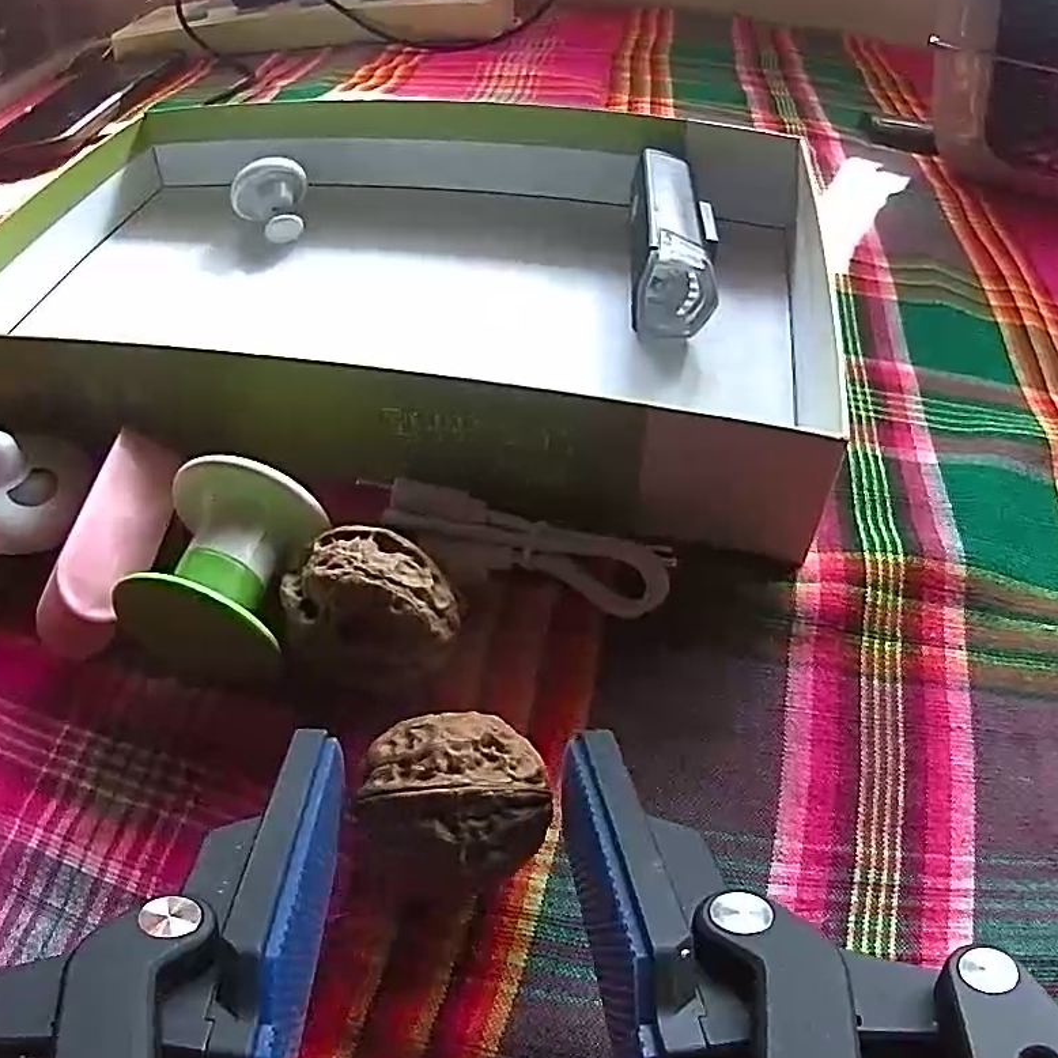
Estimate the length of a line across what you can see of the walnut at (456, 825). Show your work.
Physical size ≈ 2.6 cm
Edge pixels: (431, 714), (470, 888)
Size in the image = √((470 − 431)² + (888 − 714)²) = 178 px
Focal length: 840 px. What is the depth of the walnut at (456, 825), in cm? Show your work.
Distance from the camera = focal length × physical size / size in the image = 840 × 2.6 / 178 = 12.3 cm
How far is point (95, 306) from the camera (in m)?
0.248
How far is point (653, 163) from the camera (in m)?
0.226
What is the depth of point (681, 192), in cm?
21.6
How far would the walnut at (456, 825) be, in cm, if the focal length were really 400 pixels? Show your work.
Distance from the camera = focal length × physical size / size in the image = 400 × 2.6 / 178 = 5.8 cm
